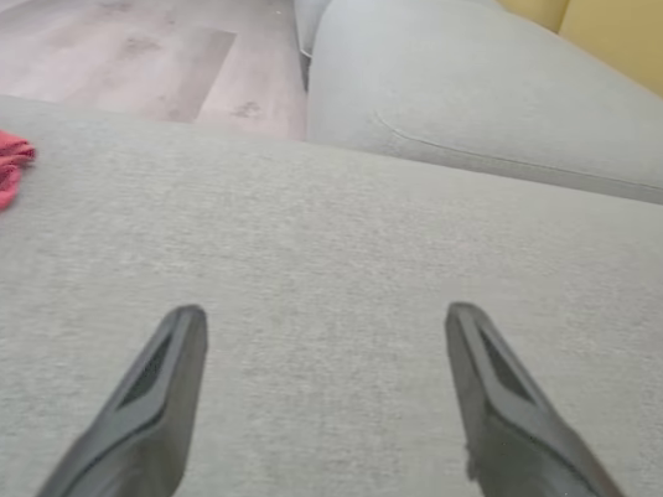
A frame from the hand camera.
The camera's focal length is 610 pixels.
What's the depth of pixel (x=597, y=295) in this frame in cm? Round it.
30 cm
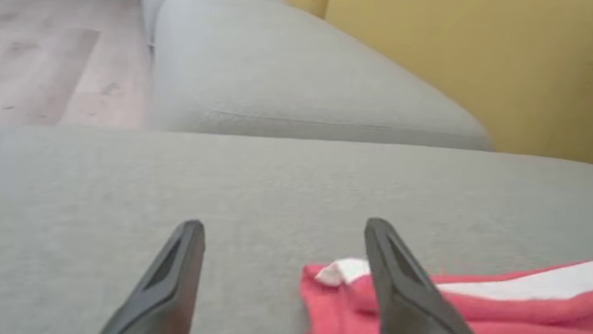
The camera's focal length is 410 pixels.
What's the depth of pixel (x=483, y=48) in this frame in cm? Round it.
84 cm
